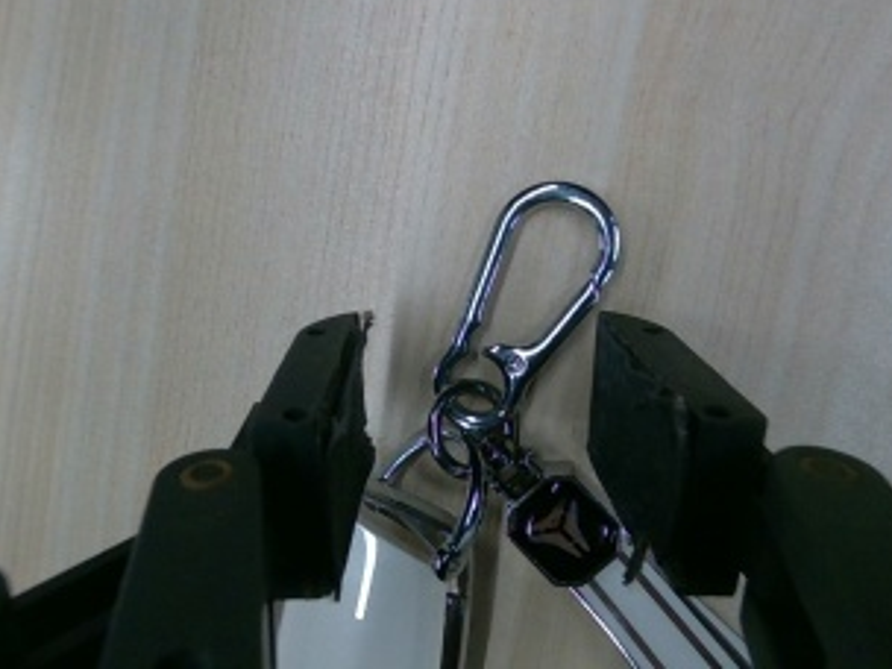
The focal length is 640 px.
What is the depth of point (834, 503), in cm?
6.1
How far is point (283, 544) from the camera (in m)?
0.073
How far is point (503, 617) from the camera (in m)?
0.121
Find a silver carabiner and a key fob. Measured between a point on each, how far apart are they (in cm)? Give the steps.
Silver carabiner: pixel (520, 362), depth ≈ 11.1 cm
Key fob: pixel (561, 529), depth ≈ 10.9 cm
Offset across the image ≈ 2.9 cm
Depth offset = 11.1 - 10.9 = 0.2 cm
Distance = √(offset across the image² + depth offset²) = √(2.9² + 0.2²) = 2.9 cm
